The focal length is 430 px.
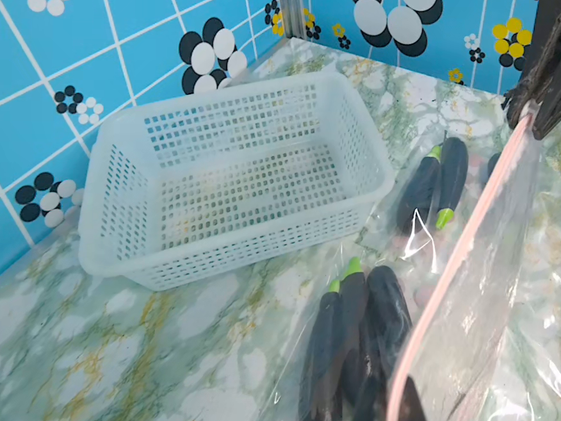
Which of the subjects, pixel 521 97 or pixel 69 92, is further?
pixel 69 92

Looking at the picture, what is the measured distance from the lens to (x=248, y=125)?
702 millimetres

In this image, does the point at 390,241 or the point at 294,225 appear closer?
the point at 294,225

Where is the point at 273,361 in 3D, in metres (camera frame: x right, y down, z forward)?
(-0.001, 0.156, 0.521)

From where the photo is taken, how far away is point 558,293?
49.6cm

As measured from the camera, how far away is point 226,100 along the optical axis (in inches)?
26.43

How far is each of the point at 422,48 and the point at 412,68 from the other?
5.7 centimetres

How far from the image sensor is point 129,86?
73.2 cm

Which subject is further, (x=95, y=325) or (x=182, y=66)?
(x=182, y=66)

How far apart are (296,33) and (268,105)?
0.404m

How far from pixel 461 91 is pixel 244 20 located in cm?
46.5

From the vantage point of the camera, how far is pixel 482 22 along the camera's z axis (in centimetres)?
73.3

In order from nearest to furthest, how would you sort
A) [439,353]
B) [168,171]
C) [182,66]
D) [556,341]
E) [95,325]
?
[439,353]
[556,341]
[95,325]
[168,171]
[182,66]

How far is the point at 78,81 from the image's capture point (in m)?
0.664

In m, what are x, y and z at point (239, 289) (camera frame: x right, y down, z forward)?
(-0.044, 0.090, 0.584)

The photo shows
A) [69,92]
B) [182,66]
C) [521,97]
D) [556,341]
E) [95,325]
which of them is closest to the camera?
[521,97]

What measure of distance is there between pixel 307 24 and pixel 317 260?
624 mm

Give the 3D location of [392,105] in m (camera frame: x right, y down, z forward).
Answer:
(0.210, -0.184, 0.765)

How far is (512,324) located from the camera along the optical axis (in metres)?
0.487

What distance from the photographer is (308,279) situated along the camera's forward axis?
575 millimetres

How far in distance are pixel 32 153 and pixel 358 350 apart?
1.615 ft

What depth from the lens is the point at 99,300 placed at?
60.5cm

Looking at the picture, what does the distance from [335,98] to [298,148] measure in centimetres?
10.6
